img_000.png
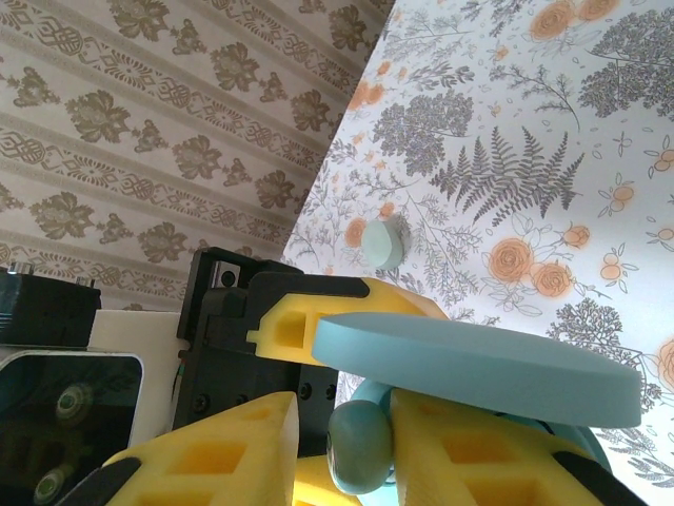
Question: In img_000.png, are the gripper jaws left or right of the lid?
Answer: left

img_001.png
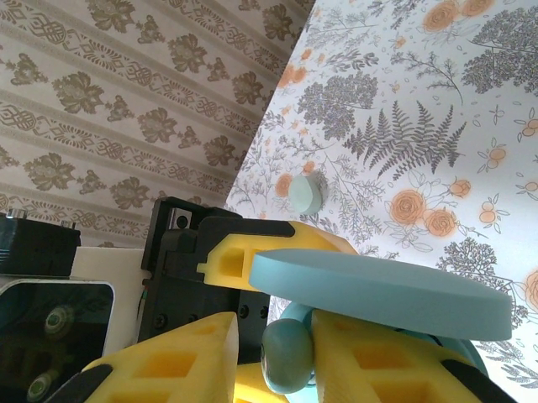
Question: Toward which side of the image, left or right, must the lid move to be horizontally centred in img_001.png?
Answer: left

